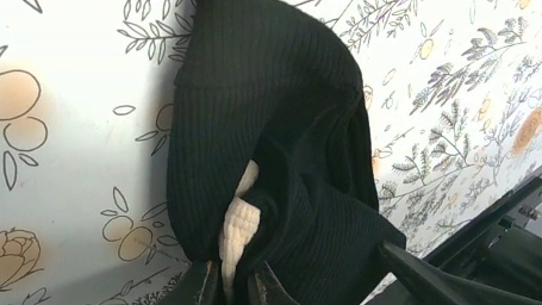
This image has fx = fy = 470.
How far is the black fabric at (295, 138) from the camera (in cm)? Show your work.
True span ~ 7.1 cm
Opposite edges: (264, 260), (325, 27)
Apparent span = sqrt((325 - 264)**2 + (260 - 27)**2) = 241 px
Depth = focal length * true span / apparent span = 470 * 7.1 / 241 = 13.8 cm
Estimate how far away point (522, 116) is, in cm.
32.9
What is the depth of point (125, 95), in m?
0.120
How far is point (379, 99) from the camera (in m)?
0.198
